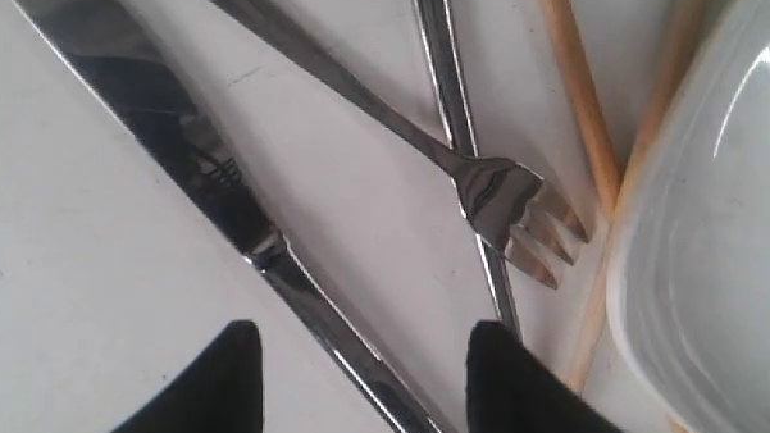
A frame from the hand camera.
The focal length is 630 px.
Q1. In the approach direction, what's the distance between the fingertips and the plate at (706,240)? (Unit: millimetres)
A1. 74 mm.

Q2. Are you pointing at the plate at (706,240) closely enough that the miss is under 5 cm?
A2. No.

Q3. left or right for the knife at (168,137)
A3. Left.

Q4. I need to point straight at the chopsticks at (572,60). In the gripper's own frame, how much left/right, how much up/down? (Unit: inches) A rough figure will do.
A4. Right 2 in, up 2 in.

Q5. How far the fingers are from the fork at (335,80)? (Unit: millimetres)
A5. 72 mm.

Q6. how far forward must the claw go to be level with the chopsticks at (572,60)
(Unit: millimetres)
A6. 74 mm.

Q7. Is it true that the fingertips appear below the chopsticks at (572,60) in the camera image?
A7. Yes.

